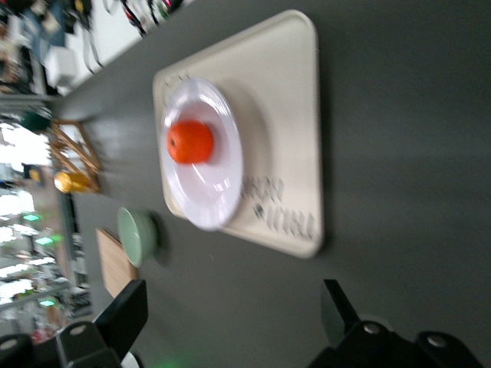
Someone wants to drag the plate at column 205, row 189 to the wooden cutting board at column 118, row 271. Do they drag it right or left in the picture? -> left
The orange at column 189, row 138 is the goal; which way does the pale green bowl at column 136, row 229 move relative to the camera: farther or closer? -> closer
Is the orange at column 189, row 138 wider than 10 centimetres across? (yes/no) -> no
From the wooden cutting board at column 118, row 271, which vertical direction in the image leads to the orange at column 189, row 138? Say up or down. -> up
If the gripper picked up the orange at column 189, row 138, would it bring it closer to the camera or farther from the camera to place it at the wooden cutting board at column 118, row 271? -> farther
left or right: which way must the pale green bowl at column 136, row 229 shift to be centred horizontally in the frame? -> right
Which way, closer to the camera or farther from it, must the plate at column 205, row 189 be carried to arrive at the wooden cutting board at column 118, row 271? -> farther
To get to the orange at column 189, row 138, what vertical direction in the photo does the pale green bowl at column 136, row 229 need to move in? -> up
